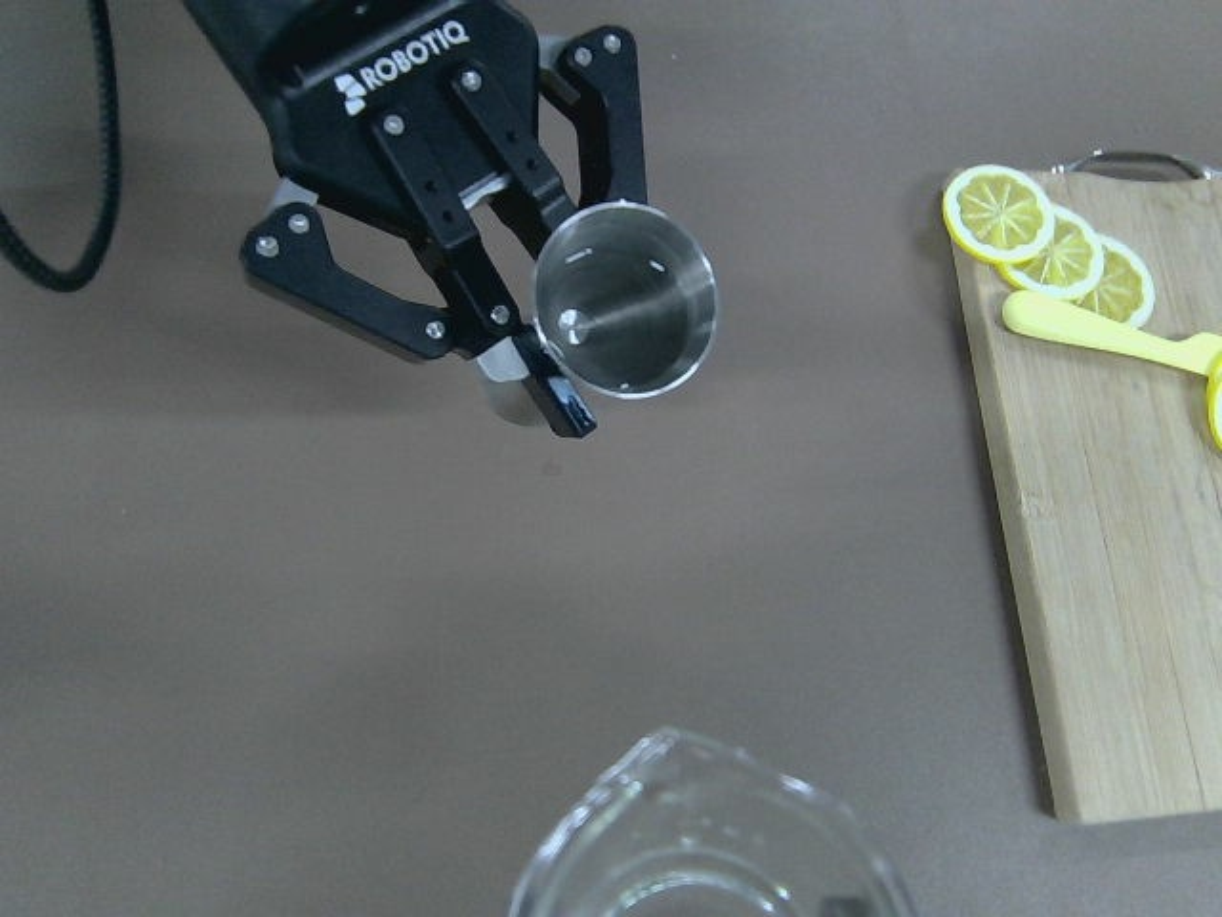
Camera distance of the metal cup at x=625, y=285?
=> About 0.240 m
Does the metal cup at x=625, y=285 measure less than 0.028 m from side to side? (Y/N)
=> N
